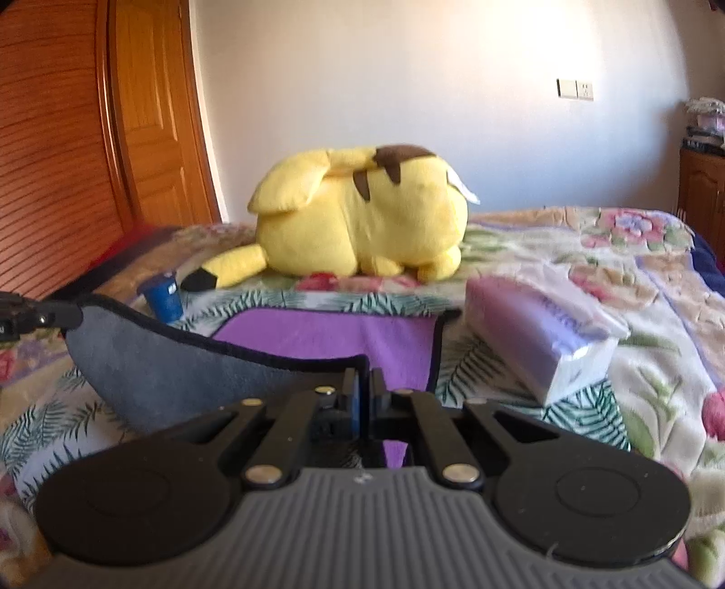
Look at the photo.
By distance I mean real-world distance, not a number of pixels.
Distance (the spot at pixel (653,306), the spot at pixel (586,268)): 141 mm.
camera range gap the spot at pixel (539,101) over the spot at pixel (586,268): 613 mm.
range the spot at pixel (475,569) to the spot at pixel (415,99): 1516 mm.
